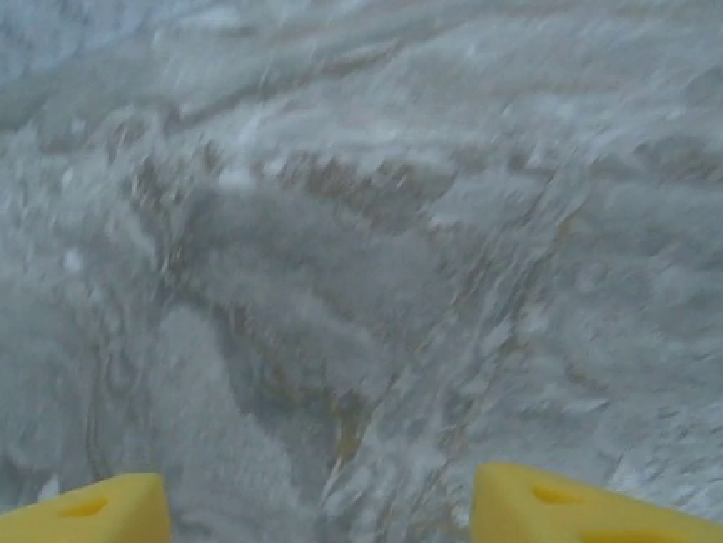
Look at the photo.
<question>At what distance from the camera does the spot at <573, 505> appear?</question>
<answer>Roughly 0.079 m from the viewpoint.</answer>
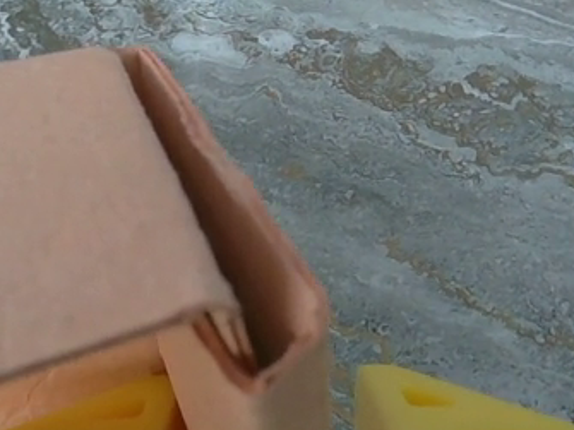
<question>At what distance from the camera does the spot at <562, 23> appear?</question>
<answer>Roughly 0.254 m from the viewpoint.</answer>
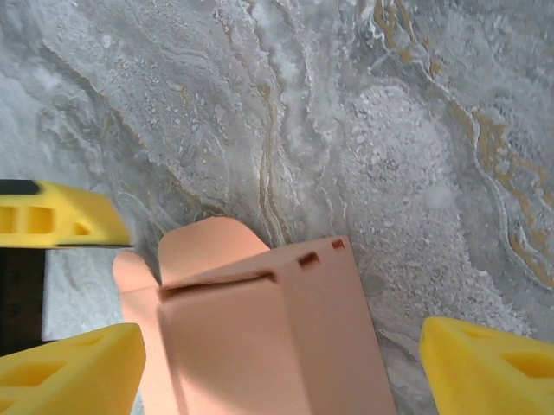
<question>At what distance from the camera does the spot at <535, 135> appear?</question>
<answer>Roughly 0.142 m from the viewpoint.</answer>
